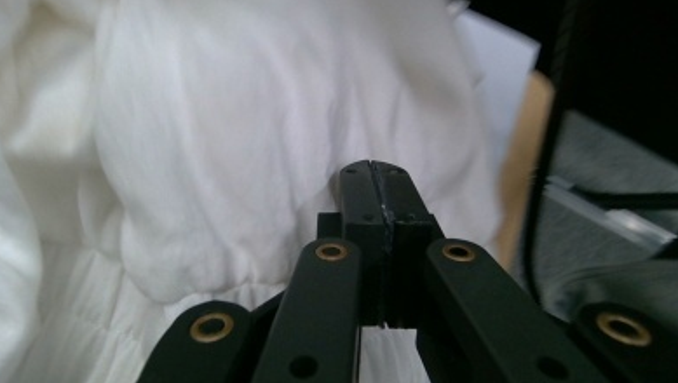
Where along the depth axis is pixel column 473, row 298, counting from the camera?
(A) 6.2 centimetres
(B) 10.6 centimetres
(A)

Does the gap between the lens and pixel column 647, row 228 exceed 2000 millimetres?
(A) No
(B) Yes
(A)

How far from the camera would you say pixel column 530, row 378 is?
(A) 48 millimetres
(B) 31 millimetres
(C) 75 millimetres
(A)

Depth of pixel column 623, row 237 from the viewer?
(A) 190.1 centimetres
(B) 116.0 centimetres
(B)

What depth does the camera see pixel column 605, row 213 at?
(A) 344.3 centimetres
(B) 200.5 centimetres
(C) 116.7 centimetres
(C)

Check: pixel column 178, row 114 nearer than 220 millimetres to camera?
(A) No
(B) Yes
(B)

